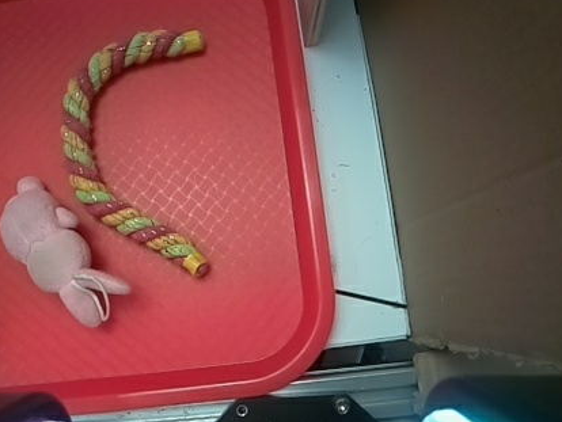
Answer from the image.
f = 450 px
### Please estimate how far the white table located at x=357, y=170 lies from the bunny located at x=49, y=247.
19.7 centimeters.

### Please estimate how far the point at x=163, y=67 lies from the point at x=428, y=159.
18.2 centimeters.

### Please estimate how far the point at x=291, y=87 lies from the point at x=365, y=143.
6.1 centimeters.

### Please estimate how far the point at x=164, y=354 lies from the point at x=200, y=403.
3.8 centimeters.

### Which lies at the greater depth: the point at x=163, y=67 or the bunny located at x=49, y=247?
The point at x=163, y=67.

### What depth does the camera see the point at x=200, y=403 at?
26.8 centimeters.

### From the camera, how far is the white table located at x=357, y=170?
30.3 centimeters.

